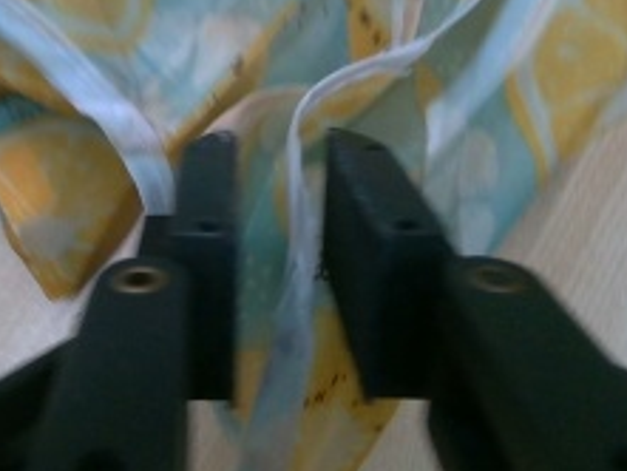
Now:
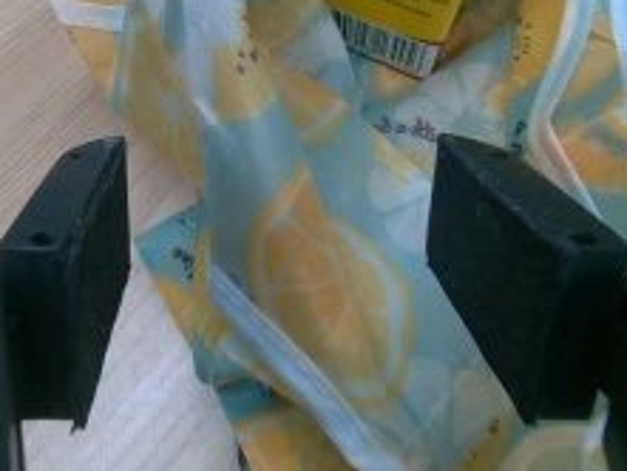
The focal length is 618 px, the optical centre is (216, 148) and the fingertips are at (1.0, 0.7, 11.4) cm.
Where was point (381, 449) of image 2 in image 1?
[114, 92]
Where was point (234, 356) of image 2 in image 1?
out of view
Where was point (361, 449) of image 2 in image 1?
[92, 93]
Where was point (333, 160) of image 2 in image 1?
out of view
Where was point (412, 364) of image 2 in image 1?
[151, 15]
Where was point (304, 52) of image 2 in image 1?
out of view
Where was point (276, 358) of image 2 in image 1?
out of view
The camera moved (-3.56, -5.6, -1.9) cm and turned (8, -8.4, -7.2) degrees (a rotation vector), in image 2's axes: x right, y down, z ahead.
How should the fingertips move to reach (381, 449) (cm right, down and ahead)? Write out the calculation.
In image 1: (114, 92)
Lens distortion: small
Corrected for the turn = (114, 92) rotated by (-8, 8.4, 7.2) degrees = (208, 172)
Disparity in y = 172 − 449 = -277 px
Pixels from centre = 172 − 148 = 24 px
Depth = (focal length × move down − pixels from centre × move ahead) / disparity = (618 × (-5.6) − 24 × (-1.9)) / (-277) = (-3460.8 − (-45.6)) / (-277) = -3415.2 / (-277) = 12.3 cm
Right of the camera = (x − centre x) × depth / focal length = (381 − 216) × 12.3 / 618 = 3.3 cm
Down from the camera = (y − centre y) × depth / focal length = (449 − 148) × 12.3 / 618 = 6.0 cm
Offset = (right, down, depth) − fingertips = (3.3, 6.0, 12.3) − (1.0, 0.7, 11.4) = (2.3, 5.3, 0.9) cm
If I closed now, would that point be between the fingertips? no
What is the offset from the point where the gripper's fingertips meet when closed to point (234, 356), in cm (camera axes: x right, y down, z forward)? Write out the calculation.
In image 1: out of view, so can't triangulate
Estimated depth ≈ 14.5 cm
Right of the camera = (x − centre x) × depth / focal length = (234 − 216) × 14.5 / 618 = 0.4 cm
Down from the camera = (y − centre y) × depth / focal length = (356 − 148) × 14.5 / 618 = 4.9 cm
Offset = (right, down, depth) − fingertips = (0.4, 4.9, 14.5) − (1.0, 0.7, 11.4) = (-0.6, 4.2, 3.1) cm
If I closed now, would that point be between the fingertips? no
